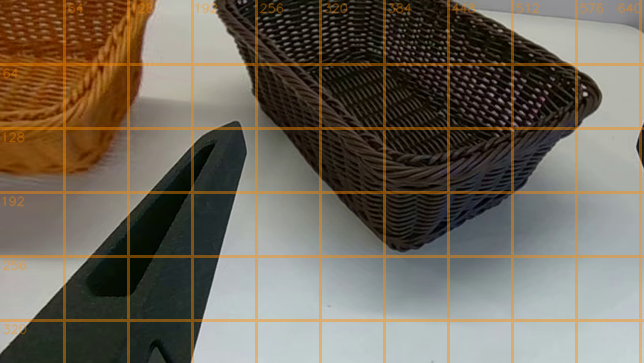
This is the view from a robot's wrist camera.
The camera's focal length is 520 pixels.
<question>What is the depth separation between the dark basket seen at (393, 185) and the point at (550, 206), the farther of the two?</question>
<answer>The point at (550, 206) is 11.0 centimetres farther back.</answer>
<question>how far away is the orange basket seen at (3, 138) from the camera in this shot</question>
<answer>The depth is 34.3 centimetres.</answer>
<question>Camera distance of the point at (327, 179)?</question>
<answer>42.2 centimetres.</answer>
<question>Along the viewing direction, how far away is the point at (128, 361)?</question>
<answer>7.2 centimetres.</answer>
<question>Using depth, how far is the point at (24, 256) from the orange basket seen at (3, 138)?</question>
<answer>About 8.6 centimetres, straight-line.</answer>
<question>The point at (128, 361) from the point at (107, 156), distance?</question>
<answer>Roughly 41.9 centimetres.</answer>
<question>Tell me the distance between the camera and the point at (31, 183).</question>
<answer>Roughly 42.7 centimetres from the viewpoint.</answer>
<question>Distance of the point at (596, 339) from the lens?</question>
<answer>Looks like 32.4 centimetres.</answer>
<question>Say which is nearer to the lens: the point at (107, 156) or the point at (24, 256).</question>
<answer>Going with the point at (24, 256).</answer>
